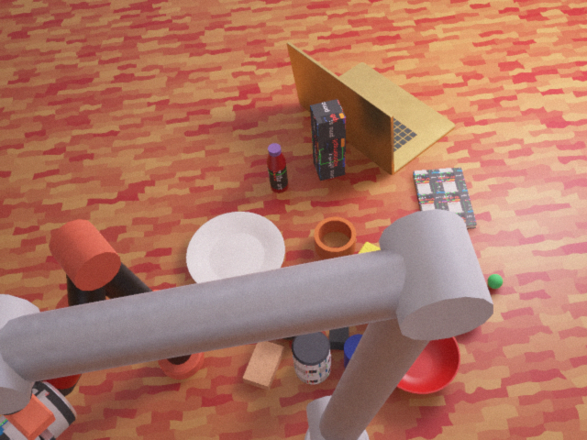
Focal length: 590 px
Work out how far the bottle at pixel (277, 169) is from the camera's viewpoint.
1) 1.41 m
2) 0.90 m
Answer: 1
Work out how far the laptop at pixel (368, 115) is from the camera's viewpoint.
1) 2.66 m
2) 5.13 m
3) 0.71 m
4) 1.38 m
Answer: 4
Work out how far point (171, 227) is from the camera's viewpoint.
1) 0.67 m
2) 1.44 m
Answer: 2
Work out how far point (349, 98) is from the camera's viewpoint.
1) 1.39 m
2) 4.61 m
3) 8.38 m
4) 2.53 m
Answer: 1
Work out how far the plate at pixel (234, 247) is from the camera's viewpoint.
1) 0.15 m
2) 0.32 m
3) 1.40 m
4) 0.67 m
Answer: 3
